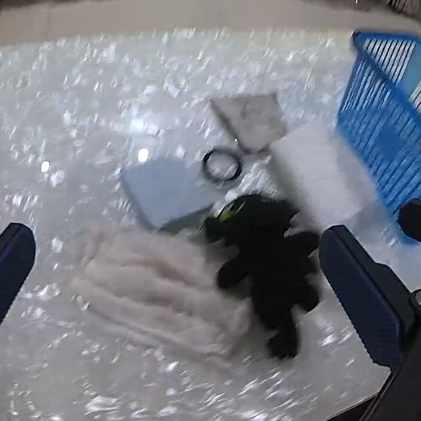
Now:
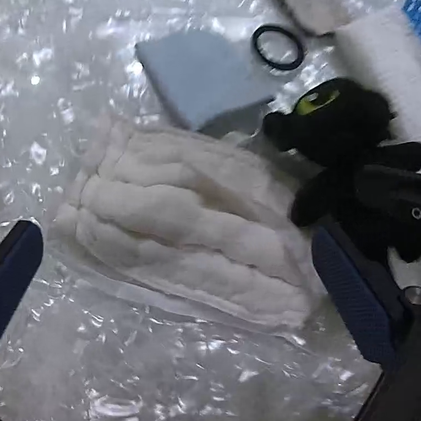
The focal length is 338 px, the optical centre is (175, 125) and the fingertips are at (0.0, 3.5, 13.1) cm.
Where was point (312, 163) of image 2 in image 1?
[235, 247]
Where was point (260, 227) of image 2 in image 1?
[195, 290]
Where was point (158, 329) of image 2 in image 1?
[133, 353]
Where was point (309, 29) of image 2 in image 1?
[248, 148]
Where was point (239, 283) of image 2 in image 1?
[182, 324]
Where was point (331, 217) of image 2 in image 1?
[249, 279]
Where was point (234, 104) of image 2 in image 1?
[185, 212]
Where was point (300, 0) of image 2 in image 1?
[244, 123]
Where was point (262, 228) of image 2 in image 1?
[197, 290]
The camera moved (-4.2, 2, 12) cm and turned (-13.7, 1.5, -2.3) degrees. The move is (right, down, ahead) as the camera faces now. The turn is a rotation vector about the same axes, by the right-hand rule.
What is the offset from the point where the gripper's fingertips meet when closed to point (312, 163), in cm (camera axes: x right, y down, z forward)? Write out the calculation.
Same point in image 1: (235, 247)
Lens distortion: large, but it has little effect on this depth
Without the rotation = (235, 247) rotated by (13.7, -1.5, 2.3) degrees = (220, 163)
Shift in x = 220 - 312 = -92 px
Pixels from centre = 220 - 175 = 45 px
Depth = (focal length * move right - pixels from centre * move ahead) / shift = (338 * (-4.2) - 45 * 12) / (-92) = (-1419.6 - 540) / (-92) = -1959.6 / (-92) = 21.3 cm
Right of the camera ~ 9.2 cm
Down from the camera ~ 2.5 cm
From the fingertips = (right, down, depth) - fingertips = (9.2, 2.5, 21.3) - (0.0, 3.5, 13.1) = (9.2, -1.0, 8.2) cm
Would closing now pinch that exact spot? no
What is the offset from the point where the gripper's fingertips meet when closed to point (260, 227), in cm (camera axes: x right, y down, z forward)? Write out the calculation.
Same point in image 1: (195, 290)
Lens distortion: large, but it has little effect on this depth
Without the rotation = (195, 290) rotated by (13.7, -1.5, 2.3) degrees = (180, 199)
Shift in x = 180 - 260 = -80 px
Pixels from centre = 180 - 175 = 5 px
Depth = (focal length * move right - pixels from centre * move ahead) / shift = (338 * (-4.2) - 5 * 12) / (-80) = (-1419.6 - 60) / (-80) = -1479.6 / (-80) = 18.5 cm
Right of the camera ~ 4.9 cm
Down from the camera ~ 5.9 cm
From the fingertips = (right, down, depth) - fingertips = (4.9, 5.9, 18.5) - (0.0, 3.5, 13.1) = (4.9, 2.4, 5.4) cm
Would closing now pinch that exact spot? no
